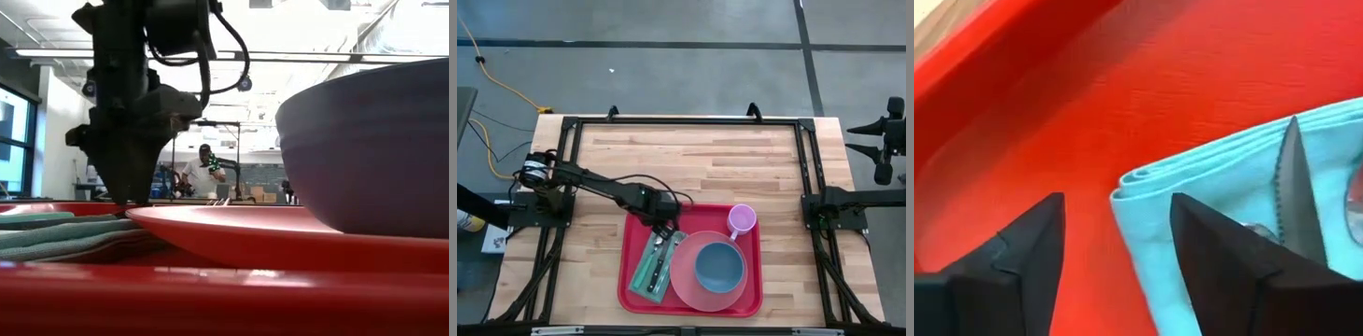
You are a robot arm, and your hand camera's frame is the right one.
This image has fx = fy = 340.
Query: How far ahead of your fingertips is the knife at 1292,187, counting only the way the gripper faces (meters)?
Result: 0.019 m
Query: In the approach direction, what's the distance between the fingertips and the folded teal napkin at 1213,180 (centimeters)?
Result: 1.7 cm
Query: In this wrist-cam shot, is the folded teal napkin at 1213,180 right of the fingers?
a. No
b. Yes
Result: b
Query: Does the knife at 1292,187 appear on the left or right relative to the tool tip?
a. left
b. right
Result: b
